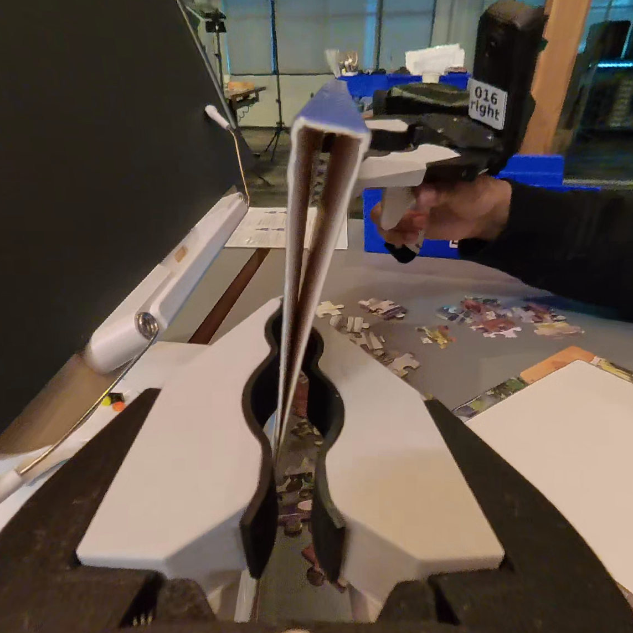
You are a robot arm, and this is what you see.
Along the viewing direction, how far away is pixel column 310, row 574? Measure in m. 0.227 metres.
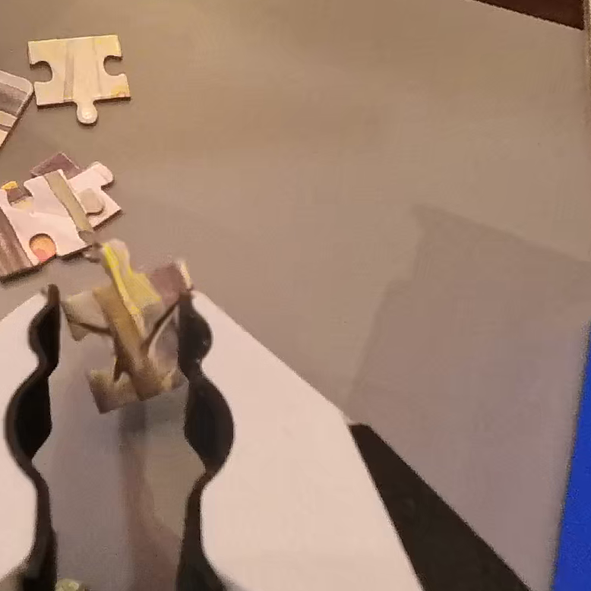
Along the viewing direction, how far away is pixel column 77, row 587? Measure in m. 0.138 metres.
